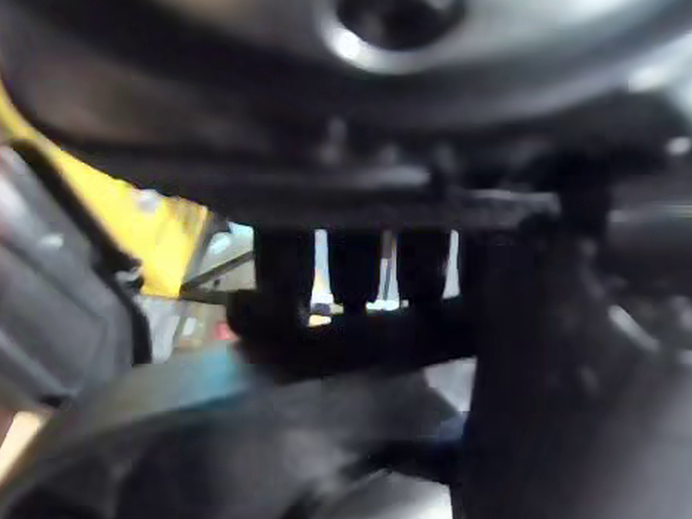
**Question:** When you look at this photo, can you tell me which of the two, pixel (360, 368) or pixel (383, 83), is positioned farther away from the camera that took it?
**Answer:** pixel (360, 368)

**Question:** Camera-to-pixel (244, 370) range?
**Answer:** 85 mm

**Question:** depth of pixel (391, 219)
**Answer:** 61 mm

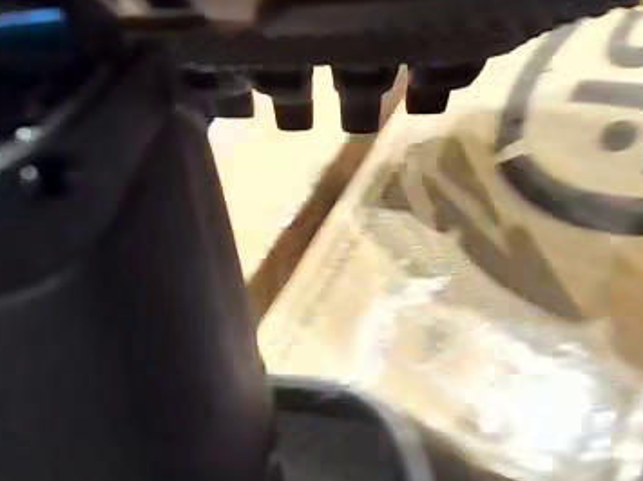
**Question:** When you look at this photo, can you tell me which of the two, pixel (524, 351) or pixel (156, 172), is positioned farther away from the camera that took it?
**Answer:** pixel (524, 351)

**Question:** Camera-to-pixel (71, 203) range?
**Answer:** 49 mm

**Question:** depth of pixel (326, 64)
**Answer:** 65 mm

